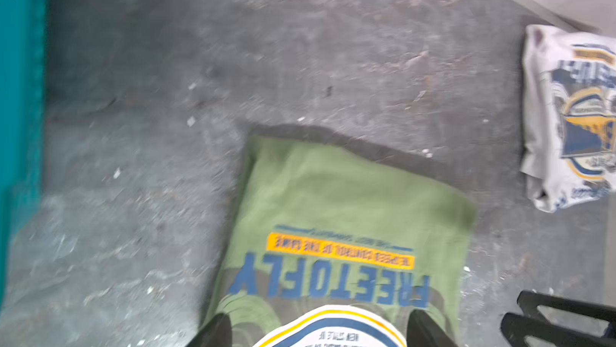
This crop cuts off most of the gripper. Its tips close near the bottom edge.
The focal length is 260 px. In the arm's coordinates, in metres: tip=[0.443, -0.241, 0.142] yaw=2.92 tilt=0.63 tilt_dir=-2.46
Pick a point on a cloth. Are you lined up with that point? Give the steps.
Cloth: at (347, 252)
Going straight down, the gripper lands at: (257, 261)
Error right in the picture ≈ 0.077 m
Error up in the picture ≈ 0.000 m
Picture right, in the arm's axes = (cos(yaw), sin(yaw)) = (cos(2.92), sin(2.92)) = (-0.976, 0.220)
Picture up, in the arm's axes = (-sin(yaw), cos(yaw)) = (-0.220, -0.976)
Move = error right × picture right + error up × picture up = 0.077 × (-0.976, 0.220) + 0.000 × (-0.220, -0.976) = (-0.075, 0.017) m
New position = tip + move = (0.443, -0.241) + (-0.075, 0.017) = (0.368, -0.224) m
Length of the move = √((-0.075)² + 0.017²) = 0.077 m
Lined up (within 0.02 m)? 0.077 ≥ 0.02, so no
